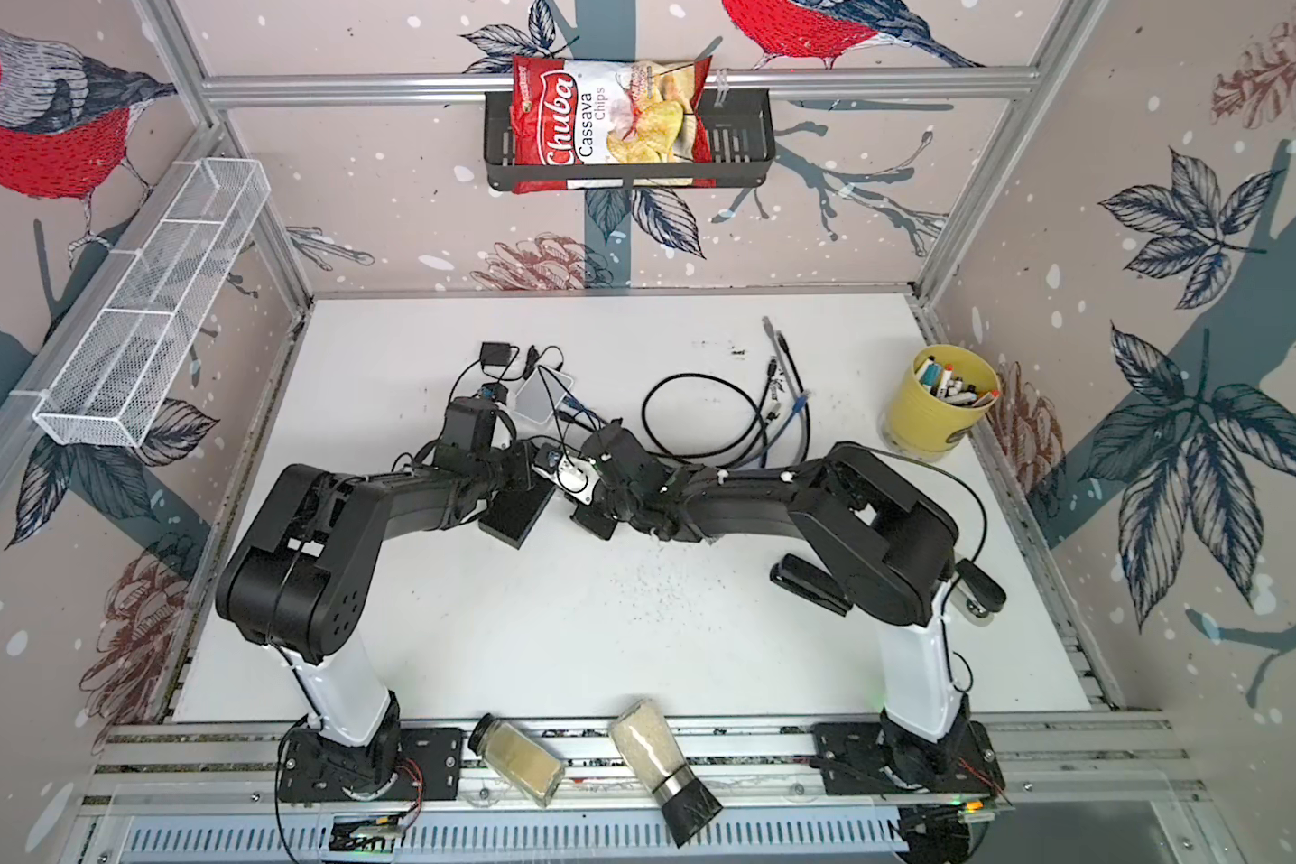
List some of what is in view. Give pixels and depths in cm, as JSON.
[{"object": "dark ethernet cable", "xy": [782, 336], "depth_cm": 117.6}, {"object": "glass spice jar", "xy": [532, 767], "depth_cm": 70.8}, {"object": "red cassava chips bag", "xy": [578, 125], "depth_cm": 91.3}, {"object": "black stapler", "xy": [802, 578], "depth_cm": 85.6}, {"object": "white wire mesh shelf", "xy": [141, 331], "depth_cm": 77.1}, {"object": "yellow cup with pens", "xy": [945, 391], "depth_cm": 93.9}]
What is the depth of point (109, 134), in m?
0.808
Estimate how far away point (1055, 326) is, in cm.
94.2
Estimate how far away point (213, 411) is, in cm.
101.1
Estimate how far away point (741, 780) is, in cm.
73.3
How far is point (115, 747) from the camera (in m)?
0.770
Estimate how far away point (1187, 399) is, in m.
0.737
